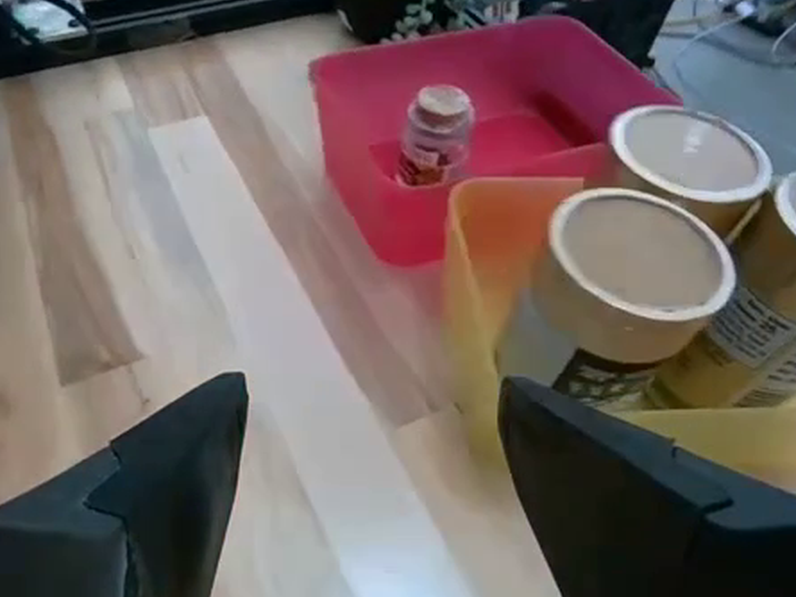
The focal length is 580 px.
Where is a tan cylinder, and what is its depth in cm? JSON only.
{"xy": [691, 159], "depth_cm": 22.0}
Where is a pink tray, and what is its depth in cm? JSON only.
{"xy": [548, 81], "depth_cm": 40.4}
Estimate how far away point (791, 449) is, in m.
0.24
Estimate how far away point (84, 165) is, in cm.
38.6
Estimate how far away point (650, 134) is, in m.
0.23
